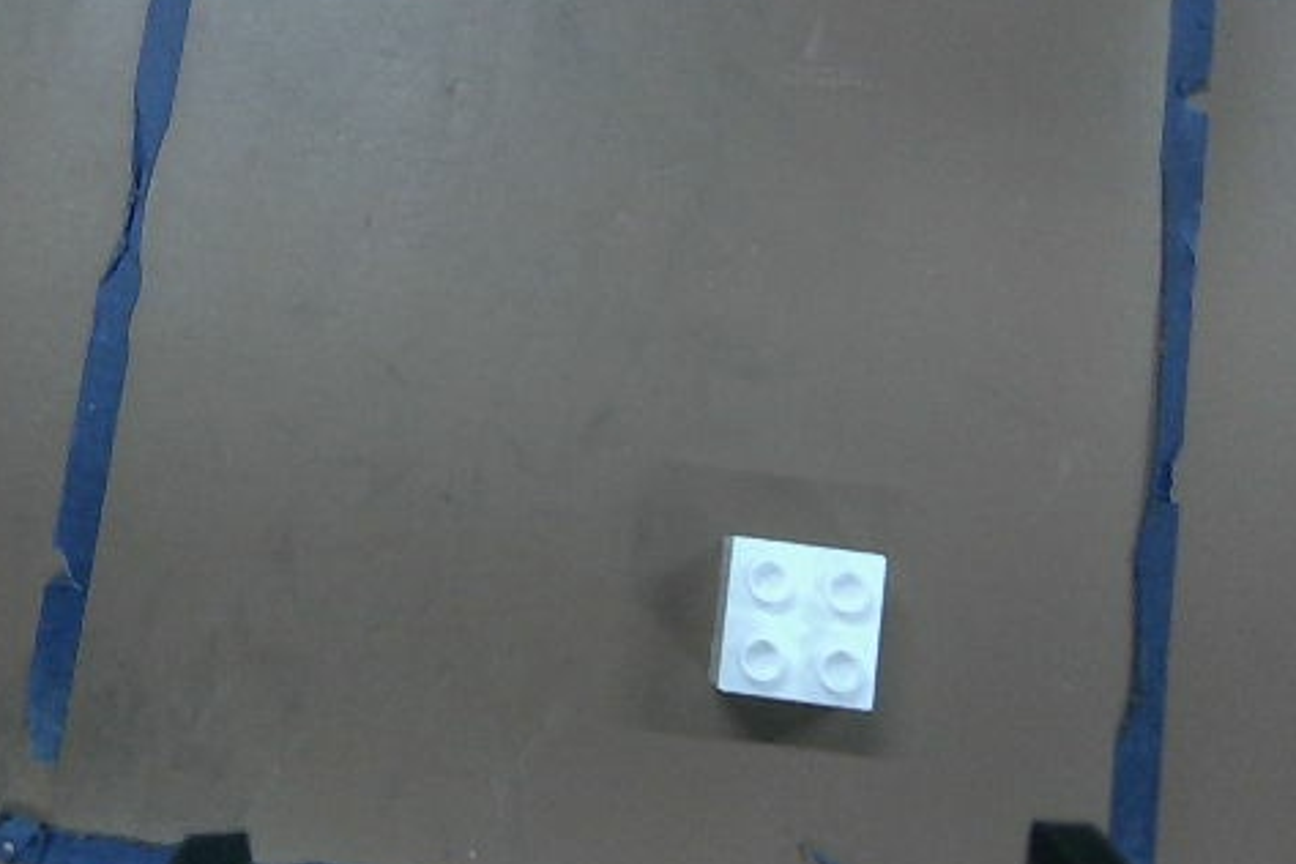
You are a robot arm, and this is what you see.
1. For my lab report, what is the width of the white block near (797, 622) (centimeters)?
3.3cm
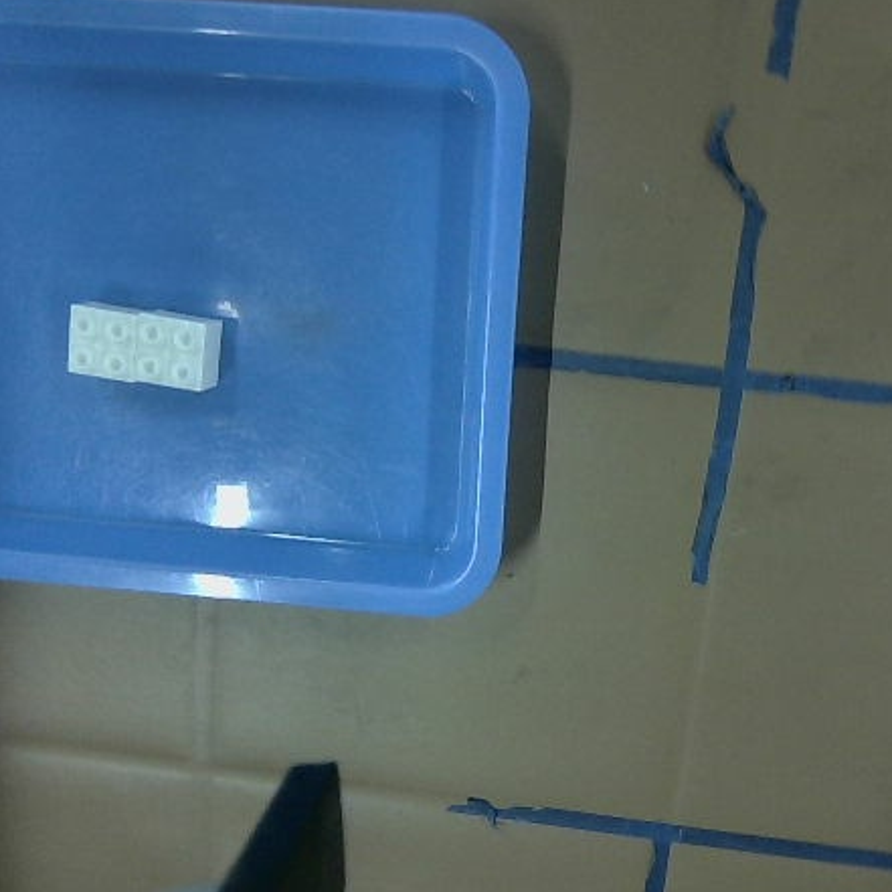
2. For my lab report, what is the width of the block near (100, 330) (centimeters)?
3.1cm
